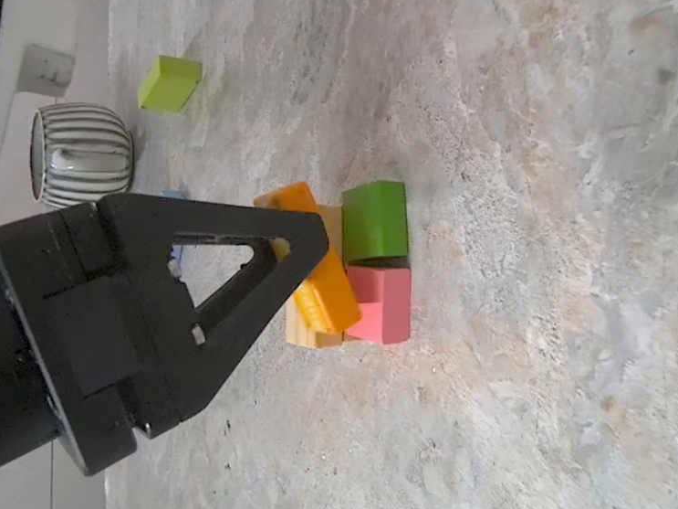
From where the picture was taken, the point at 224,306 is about 0.254 m away.
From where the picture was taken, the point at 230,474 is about 0.447 m away.
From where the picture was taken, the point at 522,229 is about 0.211 m away.
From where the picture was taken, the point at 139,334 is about 0.195 m away.
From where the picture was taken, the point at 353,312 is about 0.269 m away.
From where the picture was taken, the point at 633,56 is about 0.169 m away.
